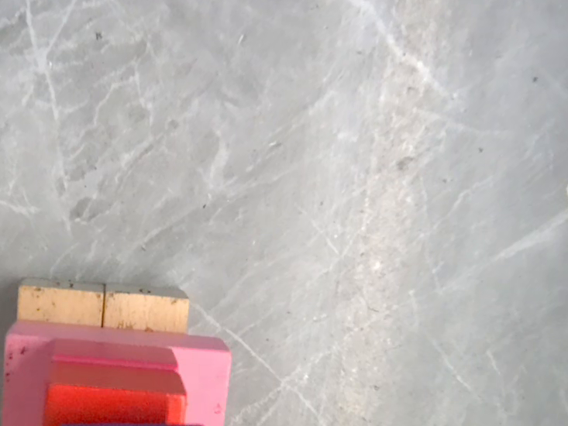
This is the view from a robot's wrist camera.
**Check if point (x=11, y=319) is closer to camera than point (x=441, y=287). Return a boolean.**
true

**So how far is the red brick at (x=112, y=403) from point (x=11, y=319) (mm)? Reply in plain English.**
Roughly 68 millimetres in a straight line.

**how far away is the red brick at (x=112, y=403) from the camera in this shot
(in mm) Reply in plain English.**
Somewhere near 98 millimetres.

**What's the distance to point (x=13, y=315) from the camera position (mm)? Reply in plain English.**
145 millimetres.

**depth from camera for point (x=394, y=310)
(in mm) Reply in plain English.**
Estimated at 184 millimetres.

